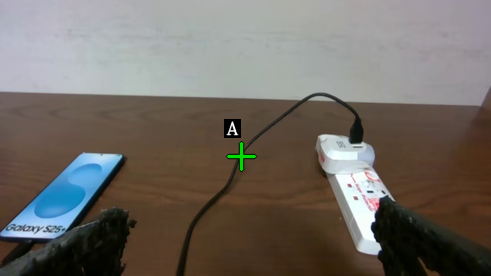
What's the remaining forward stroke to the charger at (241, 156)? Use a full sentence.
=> Measured along the approach axis, the fingertips are short of the charger at (241, 156) by 27.9 cm.
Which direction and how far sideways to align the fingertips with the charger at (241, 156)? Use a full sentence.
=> The TCP must translate sideways to align with the charger at (241, 156), by 0.5 cm to the left.
